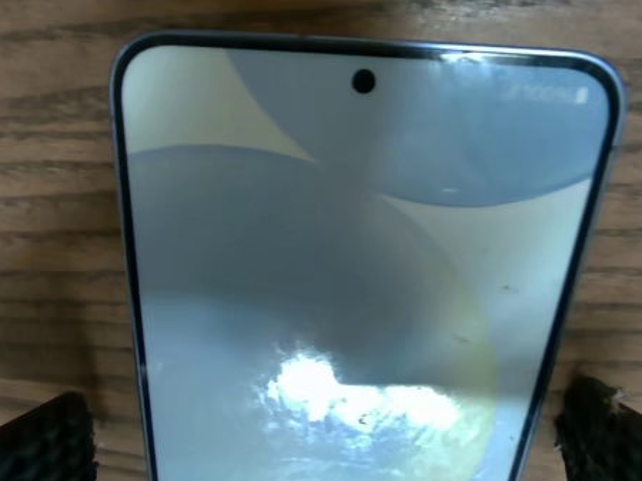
In the wrist cam, what up/down offset separates the end effector's pointing axis from the phone located at column 363, row 176 in inches? Positive means up.
=> 2.0
Quick one: lateral offset from the jaws to the phone located at column 363, row 176 in inches? Positive means right.
=> 0.3
